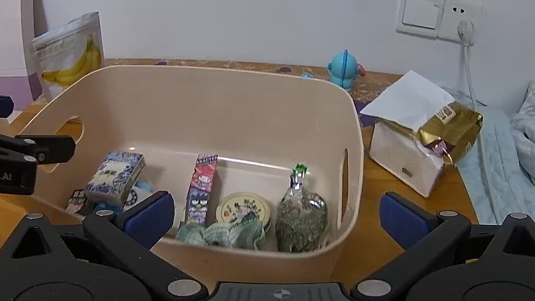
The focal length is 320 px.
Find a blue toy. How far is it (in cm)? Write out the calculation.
Position in the image: (342, 70)
Edge pixels: (332, 60), (354, 79)
Size in the image = √((354 - 332)² + (79 - 60)²) = 29 px
Real size ≈ 4.9 cm
Distance from the camera = focal length × real size / size in the image = 320 × 4.9 / 29 = 54.1 cm
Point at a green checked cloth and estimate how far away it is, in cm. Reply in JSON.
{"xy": [246, 236], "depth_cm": 23.0}
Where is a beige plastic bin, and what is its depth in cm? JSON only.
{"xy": [263, 123], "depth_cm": 34.8}
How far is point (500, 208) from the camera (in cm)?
37.6
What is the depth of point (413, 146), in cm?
34.0
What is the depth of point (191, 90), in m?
0.338
